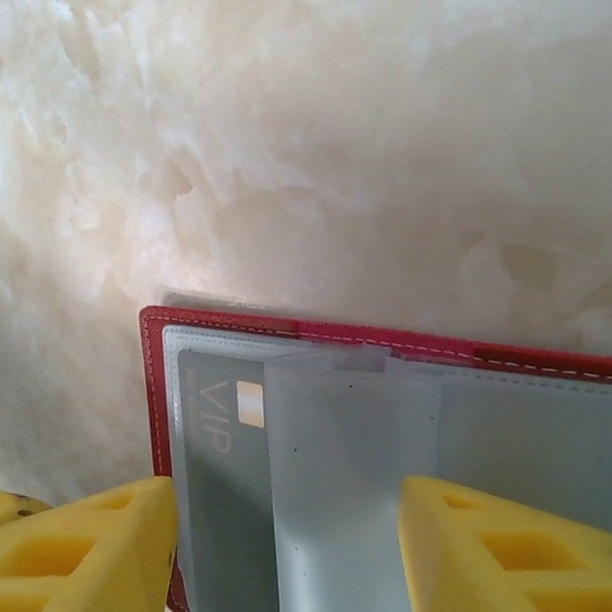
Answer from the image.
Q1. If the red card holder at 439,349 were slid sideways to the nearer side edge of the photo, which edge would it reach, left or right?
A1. right

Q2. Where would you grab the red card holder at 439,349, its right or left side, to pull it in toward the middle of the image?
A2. left

